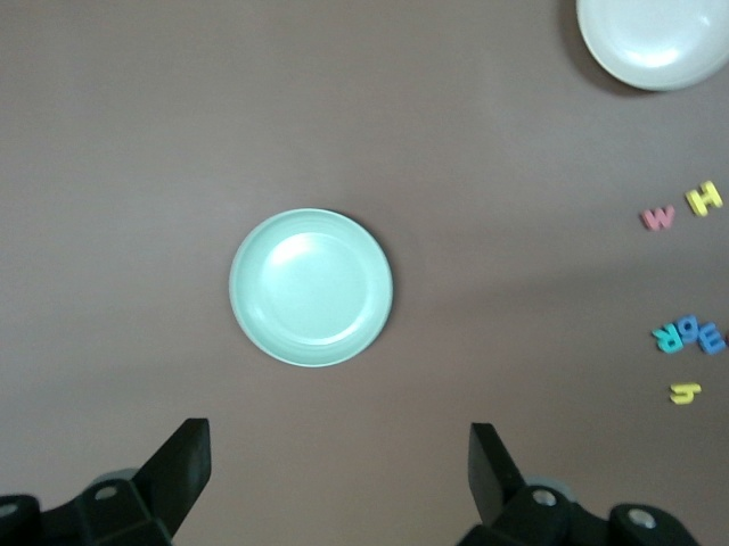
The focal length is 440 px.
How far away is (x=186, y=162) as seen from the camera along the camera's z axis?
557 mm

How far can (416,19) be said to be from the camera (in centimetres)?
52.9

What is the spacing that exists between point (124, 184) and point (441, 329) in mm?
449

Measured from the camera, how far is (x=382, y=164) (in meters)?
0.552

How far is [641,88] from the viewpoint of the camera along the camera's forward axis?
533mm

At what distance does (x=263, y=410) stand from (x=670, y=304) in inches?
21.81

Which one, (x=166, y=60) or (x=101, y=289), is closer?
(x=166, y=60)

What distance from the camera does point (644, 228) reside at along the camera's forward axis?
0.555m

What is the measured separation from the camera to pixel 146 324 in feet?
1.922

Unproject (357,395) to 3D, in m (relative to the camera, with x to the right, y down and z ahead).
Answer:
(-0.015, 0.158, 0.592)

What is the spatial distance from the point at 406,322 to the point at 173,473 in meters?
0.465

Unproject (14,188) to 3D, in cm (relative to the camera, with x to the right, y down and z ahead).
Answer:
(-45.8, -11.6, 56.7)

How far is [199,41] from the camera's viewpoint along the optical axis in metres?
0.538

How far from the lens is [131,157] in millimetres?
558

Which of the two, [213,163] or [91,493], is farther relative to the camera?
[213,163]

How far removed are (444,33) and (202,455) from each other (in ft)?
1.784

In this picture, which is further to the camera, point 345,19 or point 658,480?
point 658,480

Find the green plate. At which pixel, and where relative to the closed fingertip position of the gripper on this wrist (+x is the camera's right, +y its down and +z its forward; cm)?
[310, 286], offset (-6.4, -5.2, 40.3)
